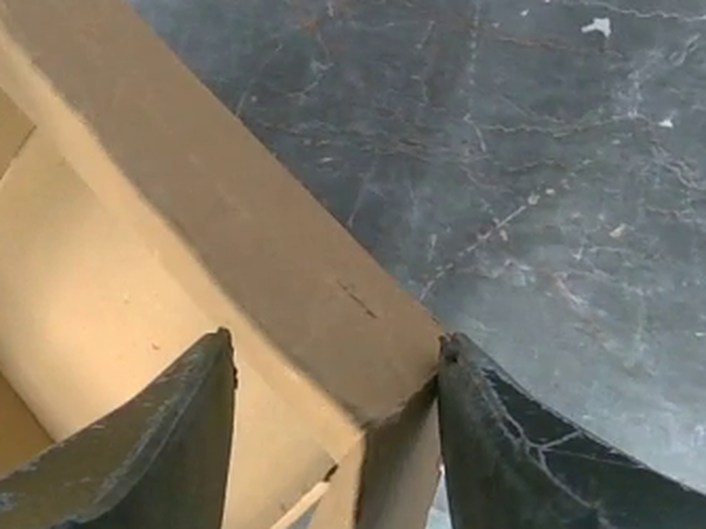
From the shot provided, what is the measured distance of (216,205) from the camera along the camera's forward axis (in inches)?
6.66

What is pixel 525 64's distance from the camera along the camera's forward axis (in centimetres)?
33.7

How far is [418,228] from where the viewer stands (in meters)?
0.370

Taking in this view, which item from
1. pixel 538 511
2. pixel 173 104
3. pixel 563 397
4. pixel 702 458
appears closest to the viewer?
pixel 538 511

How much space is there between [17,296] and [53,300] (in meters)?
0.023

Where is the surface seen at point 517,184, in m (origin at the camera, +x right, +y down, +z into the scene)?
(0.069, -0.034, 0.346)

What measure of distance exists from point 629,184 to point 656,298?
0.046 m

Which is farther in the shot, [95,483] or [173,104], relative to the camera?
[173,104]

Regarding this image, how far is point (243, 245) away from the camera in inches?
6.45

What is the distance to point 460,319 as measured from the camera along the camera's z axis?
36.5cm

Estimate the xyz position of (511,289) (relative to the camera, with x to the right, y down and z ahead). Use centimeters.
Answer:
(6.7, 1.1, 35.3)

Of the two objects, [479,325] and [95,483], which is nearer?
[95,483]

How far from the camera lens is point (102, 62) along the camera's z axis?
7.35 inches

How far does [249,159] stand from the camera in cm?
18.4

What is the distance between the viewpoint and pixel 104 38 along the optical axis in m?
0.193

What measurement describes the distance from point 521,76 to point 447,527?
0.673 ft

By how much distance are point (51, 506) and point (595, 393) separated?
0.978 ft

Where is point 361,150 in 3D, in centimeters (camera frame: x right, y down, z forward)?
(0.4, -5.2, 37.9)

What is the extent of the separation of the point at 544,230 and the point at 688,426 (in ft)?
0.314

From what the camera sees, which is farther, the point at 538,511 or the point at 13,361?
the point at 13,361

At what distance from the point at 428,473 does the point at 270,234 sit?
0.063 metres

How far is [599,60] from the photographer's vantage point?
0.324m

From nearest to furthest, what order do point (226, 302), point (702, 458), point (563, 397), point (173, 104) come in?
1. point (226, 302)
2. point (173, 104)
3. point (702, 458)
4. point (563, 397)
